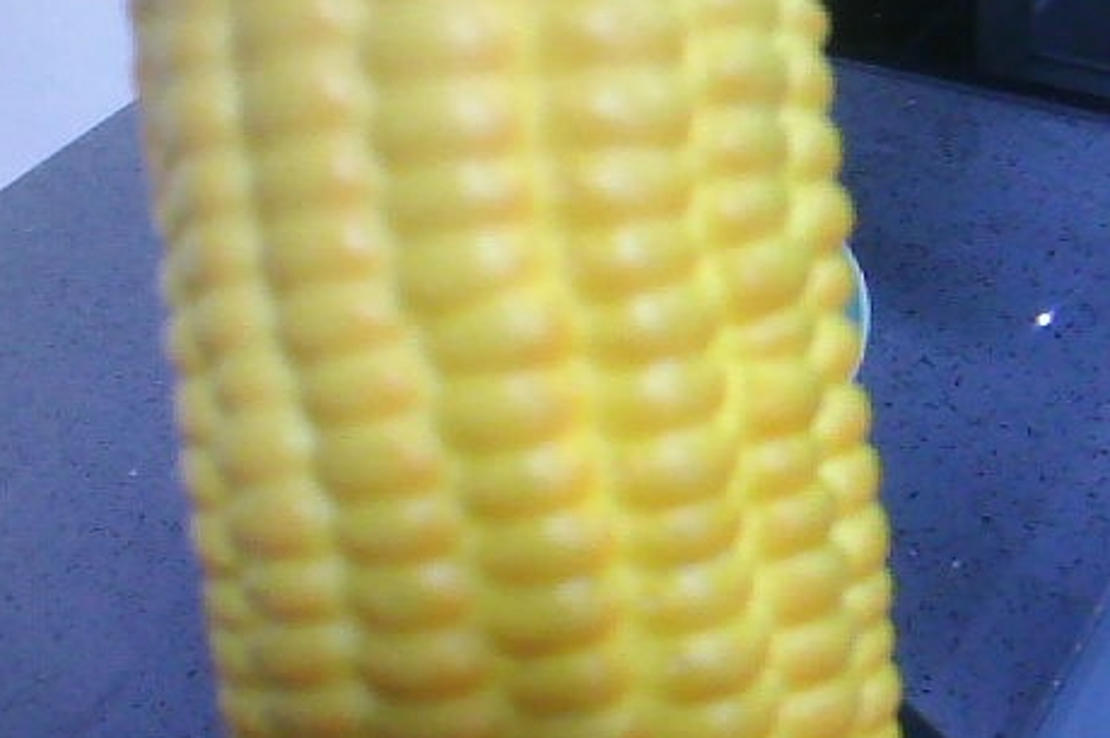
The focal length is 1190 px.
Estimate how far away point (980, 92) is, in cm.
56.7
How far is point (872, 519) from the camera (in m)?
0.09
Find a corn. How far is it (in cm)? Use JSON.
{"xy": [505, 215], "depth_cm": 7.0}
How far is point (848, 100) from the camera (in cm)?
58.2
